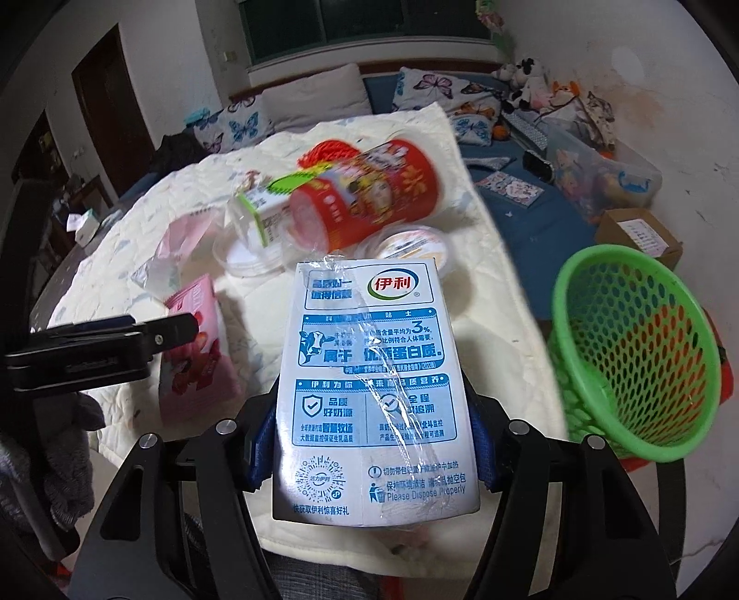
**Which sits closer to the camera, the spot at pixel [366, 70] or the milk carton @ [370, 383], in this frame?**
The milk carton @ [370, 383]

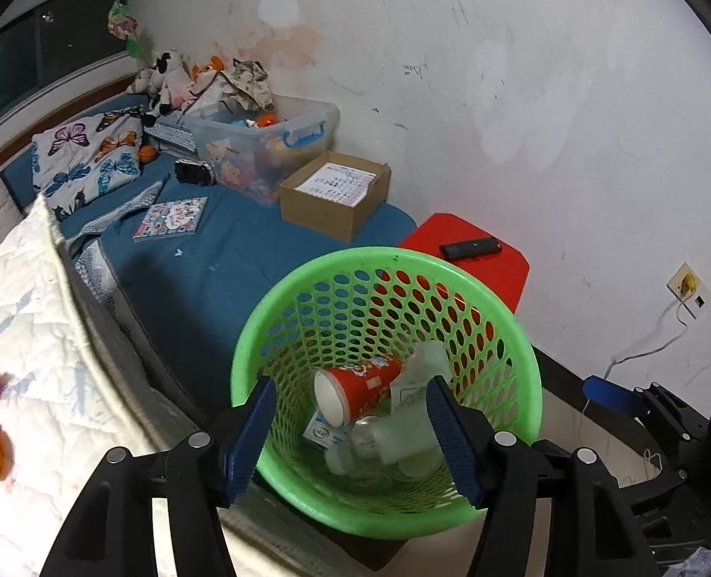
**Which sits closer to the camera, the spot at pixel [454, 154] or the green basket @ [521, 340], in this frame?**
The green basket @ [521, 340]

